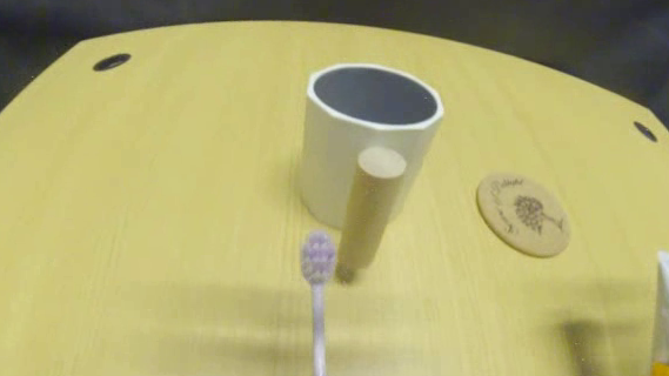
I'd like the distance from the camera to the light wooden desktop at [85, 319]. ~19.0cm
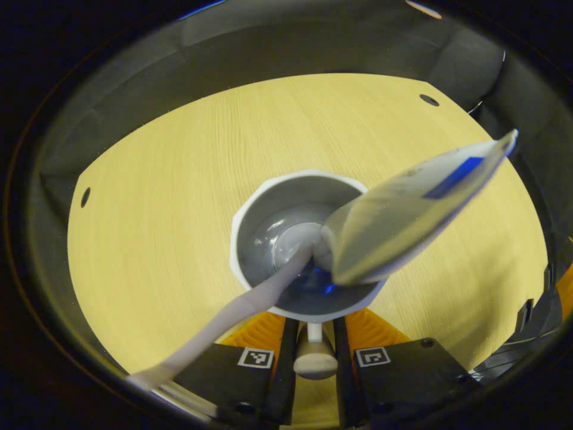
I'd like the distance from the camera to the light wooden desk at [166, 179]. ~23.7cm
